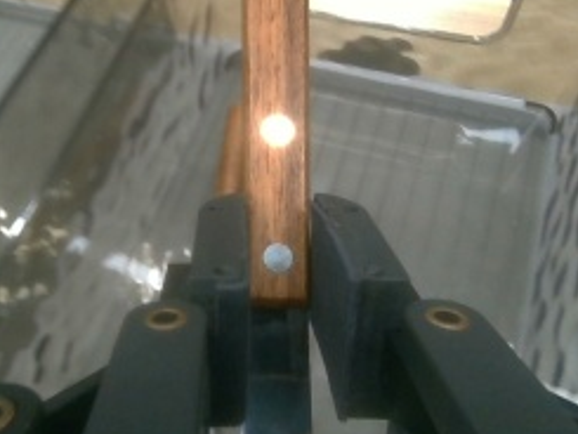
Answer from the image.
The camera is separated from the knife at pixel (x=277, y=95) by 9.1 centimetres.
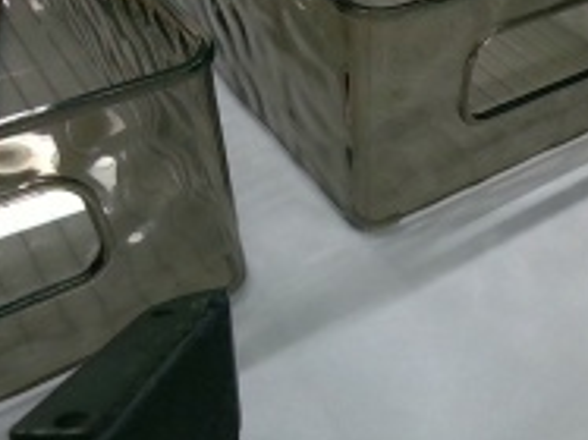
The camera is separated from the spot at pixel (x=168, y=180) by 16.7 centimetres.
